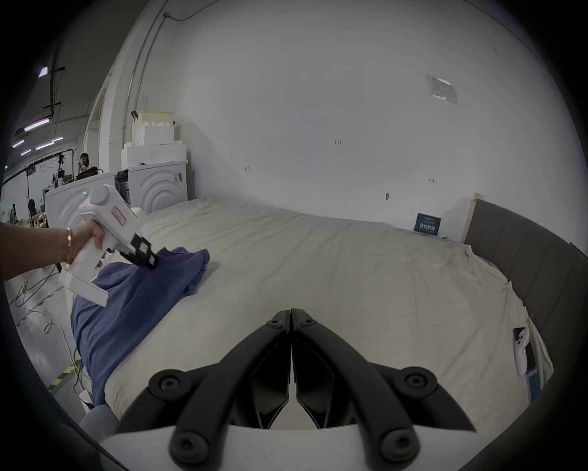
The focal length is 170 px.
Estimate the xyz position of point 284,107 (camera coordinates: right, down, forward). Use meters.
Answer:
(-0.066, -0.848, 0.947)

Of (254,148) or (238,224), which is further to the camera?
(254,148)

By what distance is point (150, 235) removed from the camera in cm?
60.0

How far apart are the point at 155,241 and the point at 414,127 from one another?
1.433 meters

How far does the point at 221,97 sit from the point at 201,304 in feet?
4.969

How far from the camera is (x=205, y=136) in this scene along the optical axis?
4.016 ft

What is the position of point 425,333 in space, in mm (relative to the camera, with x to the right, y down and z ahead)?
(284, 211, 269)

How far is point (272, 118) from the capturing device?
100.0 cm

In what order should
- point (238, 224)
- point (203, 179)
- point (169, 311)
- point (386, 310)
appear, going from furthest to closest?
point (203, 179) → point (238, 224) → point (386, 310) → point (169, 311)

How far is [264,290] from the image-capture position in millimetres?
396

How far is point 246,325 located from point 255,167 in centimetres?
110.9

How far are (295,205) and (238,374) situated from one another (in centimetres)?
114.4

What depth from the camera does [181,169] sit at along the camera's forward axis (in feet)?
3.941

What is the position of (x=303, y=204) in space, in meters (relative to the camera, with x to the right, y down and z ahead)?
(0.058, -0.211, 1.140)

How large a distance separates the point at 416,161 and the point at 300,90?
2.775 ft

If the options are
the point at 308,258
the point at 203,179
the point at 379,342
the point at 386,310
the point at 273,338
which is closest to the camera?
the point at 273,338

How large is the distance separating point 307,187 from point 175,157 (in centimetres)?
114.5

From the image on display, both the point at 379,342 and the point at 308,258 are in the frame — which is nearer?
the point at 379,342

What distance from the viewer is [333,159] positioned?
976 mm

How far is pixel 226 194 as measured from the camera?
1.340 metres

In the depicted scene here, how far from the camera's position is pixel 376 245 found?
67.2cm

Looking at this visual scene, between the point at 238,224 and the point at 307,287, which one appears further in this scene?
the point at 238,224

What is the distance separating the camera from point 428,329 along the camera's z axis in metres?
0.275
